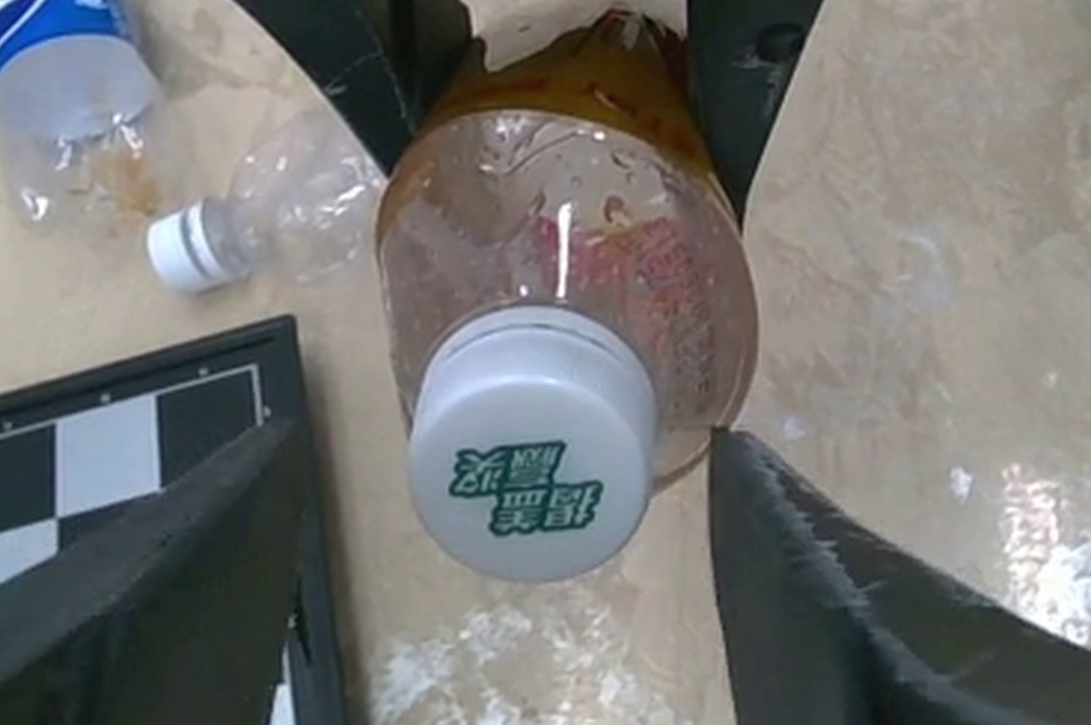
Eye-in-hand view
Q: Of the two objects the Pepsi bottle and the white cap at <536, 411>, which is shorter lengthwise in real life?
A: The white cap
Q: On screen, relative to the Pepsi bottle, is the white cap at <536, 411> up or down?
A: Down
Q: Where the Pepsi bottle is the reference, is the white cap at <536, 411> right or left of it in the photo?
A: Right
Q: If the gripper picked up the Pepsi bottle, would it bring it closer to the camera or farther from the camera to place it at the white cap at <536, 411>?
A: Closer
